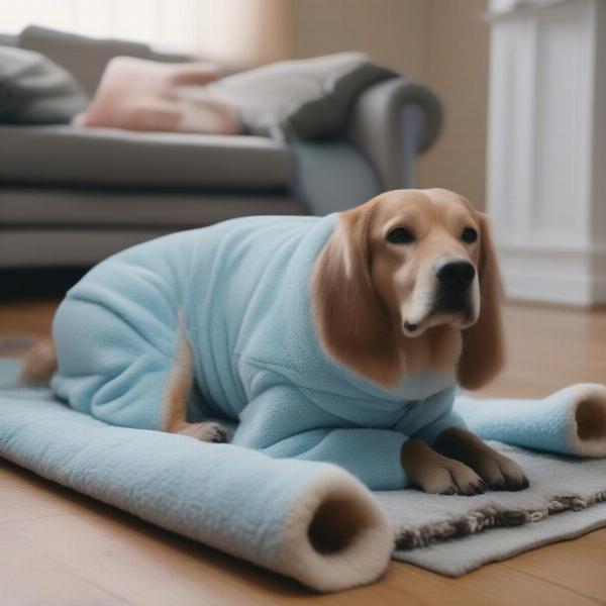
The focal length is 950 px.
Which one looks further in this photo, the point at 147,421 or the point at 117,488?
the point at 147,421

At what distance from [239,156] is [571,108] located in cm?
132

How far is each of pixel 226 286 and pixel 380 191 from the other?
232 cm

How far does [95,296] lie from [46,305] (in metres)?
1.78

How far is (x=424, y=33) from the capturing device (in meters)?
5.77

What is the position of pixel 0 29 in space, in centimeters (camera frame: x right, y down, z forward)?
(-142, -128, 445)

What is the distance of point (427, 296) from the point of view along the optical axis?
3.66 feet

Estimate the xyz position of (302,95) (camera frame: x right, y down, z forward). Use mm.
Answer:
(-2, -813, 3717)

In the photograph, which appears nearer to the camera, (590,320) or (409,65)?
(590,320)

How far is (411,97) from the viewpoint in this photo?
12.1 ft

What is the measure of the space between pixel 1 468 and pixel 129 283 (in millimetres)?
375

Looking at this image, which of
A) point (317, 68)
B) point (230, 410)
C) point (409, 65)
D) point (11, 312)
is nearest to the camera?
point (230, 410)

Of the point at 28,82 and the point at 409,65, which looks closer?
the point at 28,82

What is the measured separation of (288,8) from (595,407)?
426 centimetres

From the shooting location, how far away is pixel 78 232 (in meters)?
3.35

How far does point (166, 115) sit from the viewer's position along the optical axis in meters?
3.84

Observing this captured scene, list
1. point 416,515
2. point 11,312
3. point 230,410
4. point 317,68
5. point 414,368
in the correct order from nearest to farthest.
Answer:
point 416,515, point 414,368, point 230,410, point 11,312, point 317,68

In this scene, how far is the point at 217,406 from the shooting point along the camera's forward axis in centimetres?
153

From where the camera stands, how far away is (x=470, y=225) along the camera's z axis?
47.7 inches

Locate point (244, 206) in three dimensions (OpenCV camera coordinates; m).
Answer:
(-0.22, -0.37, 3.66)

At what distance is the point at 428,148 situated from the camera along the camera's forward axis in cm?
391

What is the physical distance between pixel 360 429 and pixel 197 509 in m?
0.31

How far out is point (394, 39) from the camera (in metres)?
5.69
